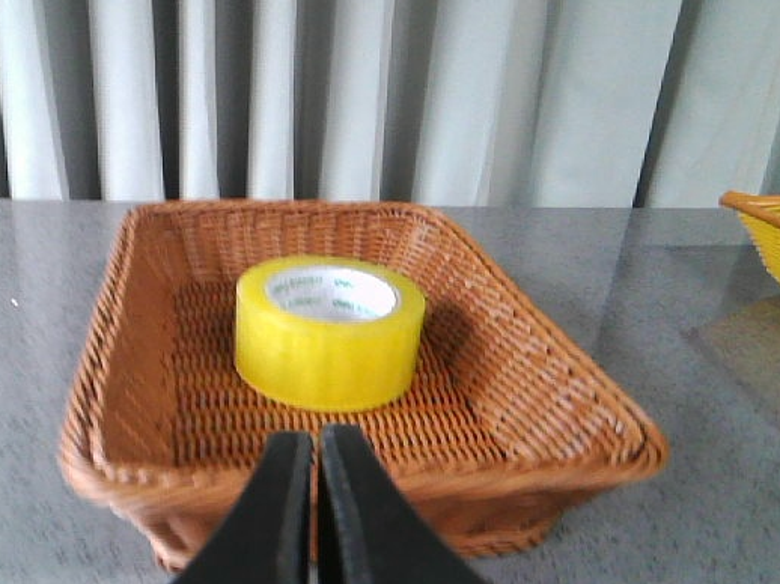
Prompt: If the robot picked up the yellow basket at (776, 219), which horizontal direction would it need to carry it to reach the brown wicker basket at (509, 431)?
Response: left

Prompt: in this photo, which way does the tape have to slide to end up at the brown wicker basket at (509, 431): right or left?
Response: right

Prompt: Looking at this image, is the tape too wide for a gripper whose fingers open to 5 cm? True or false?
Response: true

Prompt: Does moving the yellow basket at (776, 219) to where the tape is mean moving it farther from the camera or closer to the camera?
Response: closer

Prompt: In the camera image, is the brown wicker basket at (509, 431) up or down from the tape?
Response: down

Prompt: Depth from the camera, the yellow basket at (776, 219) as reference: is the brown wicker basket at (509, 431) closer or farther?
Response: closer

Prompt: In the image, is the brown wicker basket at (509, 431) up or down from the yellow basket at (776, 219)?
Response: down

